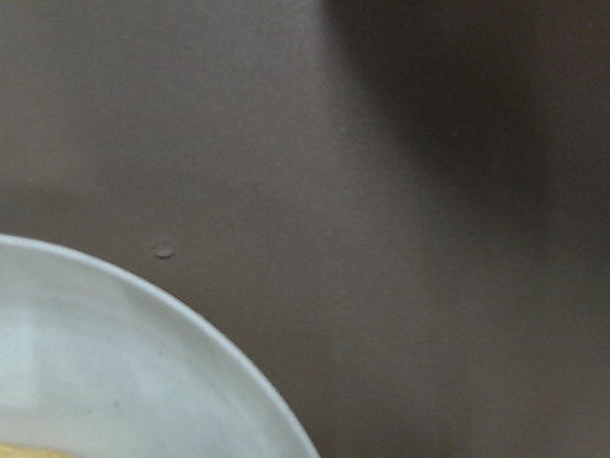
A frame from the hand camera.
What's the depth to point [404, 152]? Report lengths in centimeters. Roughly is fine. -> 15cm
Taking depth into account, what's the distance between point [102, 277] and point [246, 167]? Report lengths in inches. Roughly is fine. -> 2in
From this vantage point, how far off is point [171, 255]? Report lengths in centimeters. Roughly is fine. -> 15cm
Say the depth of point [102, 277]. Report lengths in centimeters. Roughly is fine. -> 14cm
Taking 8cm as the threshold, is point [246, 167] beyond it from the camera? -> yes
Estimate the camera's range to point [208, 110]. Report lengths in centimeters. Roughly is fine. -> 15cm
